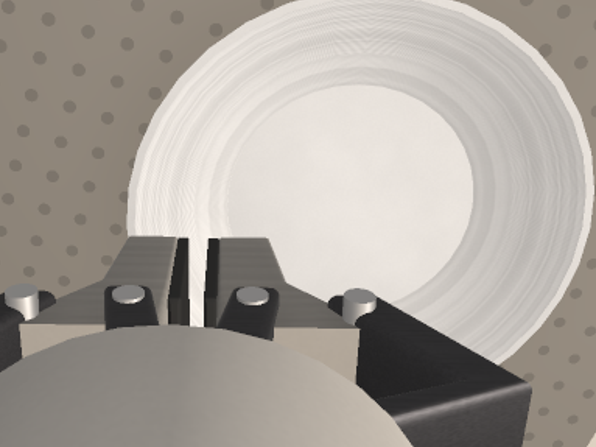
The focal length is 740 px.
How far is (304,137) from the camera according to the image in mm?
289

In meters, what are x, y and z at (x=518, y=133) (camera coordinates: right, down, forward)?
(0.082, -0.034, 0.286)

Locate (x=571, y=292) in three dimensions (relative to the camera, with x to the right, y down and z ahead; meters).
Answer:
(0.117, 0.029, 0.333)

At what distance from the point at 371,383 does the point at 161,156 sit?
0.181 metres

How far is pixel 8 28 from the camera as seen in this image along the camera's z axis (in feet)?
0.867

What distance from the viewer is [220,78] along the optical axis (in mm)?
260

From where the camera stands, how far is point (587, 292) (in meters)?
0.334

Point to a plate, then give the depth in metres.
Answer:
(378, 161), 0.296 metres

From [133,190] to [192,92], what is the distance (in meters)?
0.043

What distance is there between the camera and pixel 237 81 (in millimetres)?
266

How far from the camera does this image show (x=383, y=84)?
0.283 m

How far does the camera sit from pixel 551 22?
11.17 inches

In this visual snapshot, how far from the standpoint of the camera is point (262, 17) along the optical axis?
0.248 m
